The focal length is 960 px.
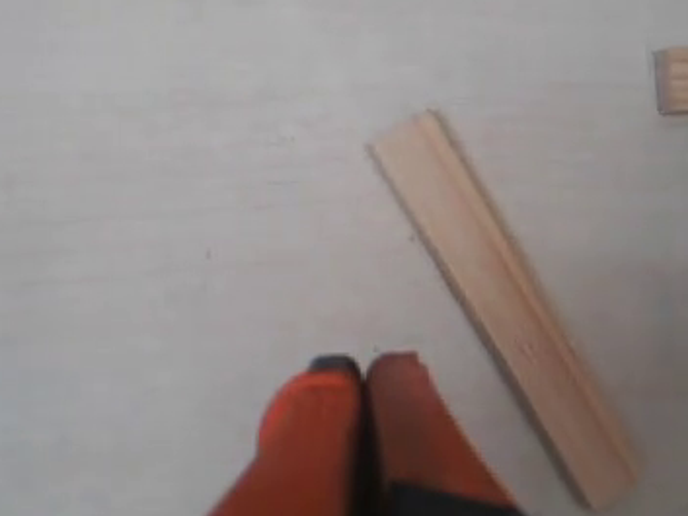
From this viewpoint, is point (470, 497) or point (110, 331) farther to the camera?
point (110, 331)

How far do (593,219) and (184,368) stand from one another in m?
0.12

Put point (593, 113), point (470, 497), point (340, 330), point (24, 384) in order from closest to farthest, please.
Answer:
point (470, 497), point (24, 384), point (340, 330), point (593, 113)

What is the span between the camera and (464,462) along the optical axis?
0.301 ft

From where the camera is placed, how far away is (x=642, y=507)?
0.26 m

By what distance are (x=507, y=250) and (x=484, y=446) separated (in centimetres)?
5.0

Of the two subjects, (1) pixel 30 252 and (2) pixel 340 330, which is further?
(2) pixel 340 330

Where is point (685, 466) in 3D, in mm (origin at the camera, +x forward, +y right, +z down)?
(265, 92, 56)

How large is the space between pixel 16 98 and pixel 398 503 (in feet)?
0.52

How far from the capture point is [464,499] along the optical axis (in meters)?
0.09

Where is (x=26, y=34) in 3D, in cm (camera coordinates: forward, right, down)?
(21.1, -7.0, -5.0)

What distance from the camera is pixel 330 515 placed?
0.272 ft

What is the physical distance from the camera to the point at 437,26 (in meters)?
0.24

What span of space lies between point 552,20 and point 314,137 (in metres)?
0.08

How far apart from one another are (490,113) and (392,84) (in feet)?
0.09

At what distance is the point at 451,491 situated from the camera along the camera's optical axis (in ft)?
0.28

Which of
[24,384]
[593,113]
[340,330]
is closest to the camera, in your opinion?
[24,384]

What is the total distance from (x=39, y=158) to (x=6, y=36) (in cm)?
2.8

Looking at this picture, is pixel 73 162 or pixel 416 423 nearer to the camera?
pixel 416 423

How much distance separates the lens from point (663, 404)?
26.3cm

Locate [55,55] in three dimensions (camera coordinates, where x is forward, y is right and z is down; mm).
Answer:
(213, -65, -45)

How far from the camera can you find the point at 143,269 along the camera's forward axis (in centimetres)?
21.9

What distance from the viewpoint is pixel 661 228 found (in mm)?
265
